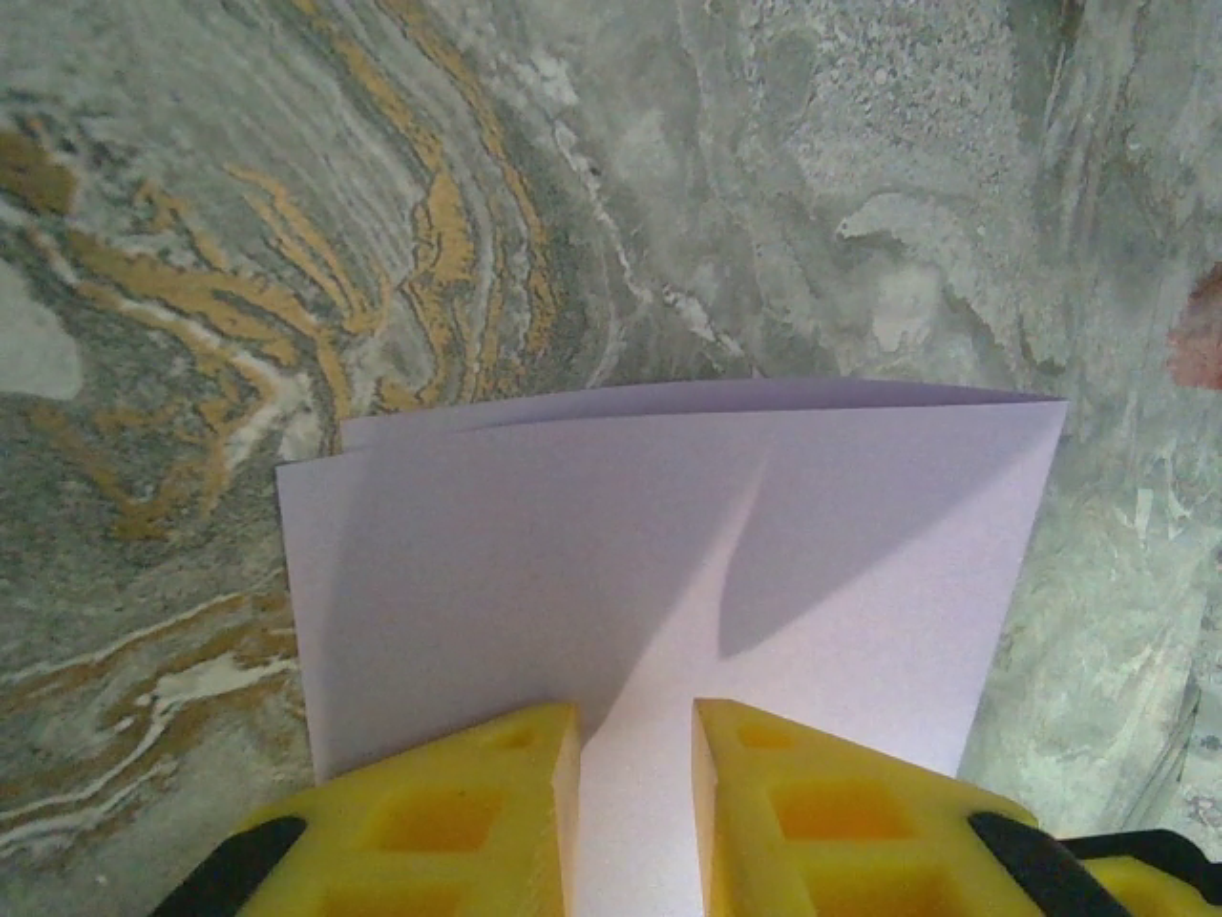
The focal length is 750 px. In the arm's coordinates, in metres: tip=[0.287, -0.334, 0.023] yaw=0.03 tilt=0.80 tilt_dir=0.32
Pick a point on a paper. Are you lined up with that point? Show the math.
Paper: at (669, 554)
Where the gripper would land if it went straight down: (599, 722)
Offset right in the picture ≈ 0.012 m
Offset up in the picture ≈ 0.021 m
Picture right, in the arm's axes = (cos(yaw), sin(yaw)) = (cos(0.03), sin(0.03)) = (1.000, 0.030)
Picture up, in the arm's axes = (-sin(yaw), cos(yaw)) = (-0.030, 1.000)
Move = offset right · picture right + offset up · picture up = 0.012 · (1.000, 0.030) + 0.021 · (-0.030, 1.000) = (0.011, 0.021) m
New position = tip + move = (0.287, -0.334) + (0.011, 0.021) = (0.298, -0.313) m
Length of the move = √(0.011² + 0.021²) = 0.024 m
Lined up (within 0.02 m)? 0.024 ≥ 0.02, so no
